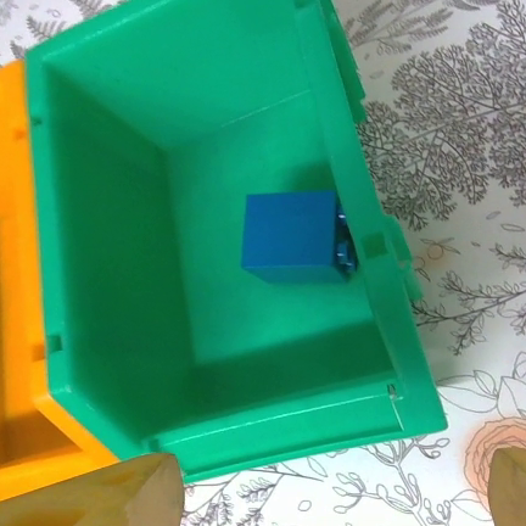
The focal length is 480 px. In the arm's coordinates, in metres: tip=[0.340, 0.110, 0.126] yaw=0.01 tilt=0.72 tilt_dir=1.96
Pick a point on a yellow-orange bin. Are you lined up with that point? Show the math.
Yellow-orange bin: at (7, 441)
Spot straight below the gripper: (404, 440)
Error right in the picture ≈ -0.217 m
Error up in the picture ≈ -0.005 m
Picture right, in the arm's axes = (cos(yaw), sin(yaw)) = (cos(0.01), sin(0.01)) = (1.000, 0.010)
Picture up, in the arm's axes = (-sin(yaw), cos(yaw)) = (-0.010, 1.000)
Move = error right · picture right + error up · picture up = -0.217 · (1.000, 0.010) + (-0.005) · (-0.010, 1.000) = (-0.217, -0.007) m
Target = tip + move = (0.340, 0.110) + (-0.217, -0.007) = (0.123, 0.103) m
Length of the move = √((-0.217)² + (-0.007)²) = 0.217 m
Lined up (within 0.02 m)? 0.217 ≥ 0.02, so no
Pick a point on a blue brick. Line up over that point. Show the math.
Blue brick: at (295, 234)
Spot straight below the gripper: (404, 440)
Error right in the picture ≈ -0.038 m
Error up in the picture ≈ 0.078 m
Picture right, in the arm's axes = (cos(yaw), sin(yaw)) = (cos(0.01), sin(0.01)) = (1.000, 0.010)
Picture up, in the arm's axes = (-sin(yaw), cos(yaw)) = (-0.010, 1.000)
Move = error right · picture right + error up · picture up = -0.038 · (1.000, 0.010) + 0.078 · (-0.010, 1.000) = (-0.039, 0.078) m
Target = tip + move = (0.340, 0.110) + (-0.039, 0.078) = (0.301, 0.188) m
Length of the move = √((-0.039)² + 0.078²) = 0.087 m
Lined up to begin with (within 0.02 m)? 0.087 ≥ 0.02, so no
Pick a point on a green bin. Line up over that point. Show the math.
Green bin: at (173, 108)
Spot straight below the gripper: (404, 440)
Error right in the picture ≈ -0.101 m
Error up in the picture ≈ 0.150 m
Picture right, in the arm's axes = (cos(yaw), sin(yaw)) = (cos(0.01), sin(0.01)) = (1.000, 0.010)
Picture up, in the arm's axes = (-sin(yaw), cos(yaw)) = (-0.010, 1.000)
Move = error right · picture right + error up · picture up = -0.101 · (1.000, 0.010) + 0.150 · (-0.010, 1.000) = (-0.103, 0.149) m
Target = tip + move = (0.340, 0.110) + (-0.103, 0.149) = (0.237, 0.259) m
Length of the move = √((-0.103)² + 0.149²) = 0.181 m
Lined up to begin with (within 0.02 m)? 0.181 ≥ 0.02, so no
